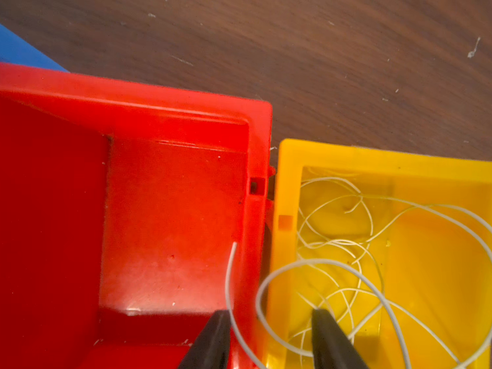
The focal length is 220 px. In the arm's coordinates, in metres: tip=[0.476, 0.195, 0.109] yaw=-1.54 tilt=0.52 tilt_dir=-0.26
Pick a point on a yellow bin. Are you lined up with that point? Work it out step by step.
Yellow bin: at (380, 156)
Going straight down, the gripper lands at: (259, 312)
Offset right in the picture ≈ 0.062 m
Offset up in the picture ≈ 0.072 m
Picture right, in the arm's axes = (cos(yaw), sin(yaw)) = (cos(-1.54), sin(-1.54)) = (0.031, -1.000)
Picture up, in the arm's axes = (-sin(yaw), cos(yaw)) = (1.000, 0.031)
Move = offset right × picture right + offset up × picture up = 0.062 × (0.031, -1.000) + 0.072 × (1.000, 0.031) = (0.074, -0.060) m
New position = tip + move = (0.476, 0.195) + (0.074, -0.060) = (0.550, 0.135) m
Distance to move = √(0.074² + (-0.060)²) = 0.095 m
Lined up (within 0.02 m)? 0.095 ≥ 0.02, so no
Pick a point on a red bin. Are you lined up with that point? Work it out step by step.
Red bin: at (108, 84)
Going straight down, the gripper lands at: (259, 312)
Offset right in the picture ≈ -0.067 m
Offset up in the picture ≈ 0.096 m
Picture right, in the arm's axes = (cos(yaw), sin(yaw)) = (cos(-1.54), sin(-1.54)) = (0.031, -1.000)
Picture up, in the arm's axes = (-sin(yaw), cos(yaw)) = (1.000, 0.031)
Move = offset right × picture right + offset up × picture up = -0.067 × (0.031, -1.000) + 0.096 × (1.000, 0.031) = (0.094, 0.070) m
New position = tip + move = (0.476, 0.195) + (0.094, 0.070) = (0.570, 0.265) m
Distance to move = √(0.094² + 0.070²) = 0.117 m
Lined up (within 0.02 m)? 0.117 ≥ 0.02, so no
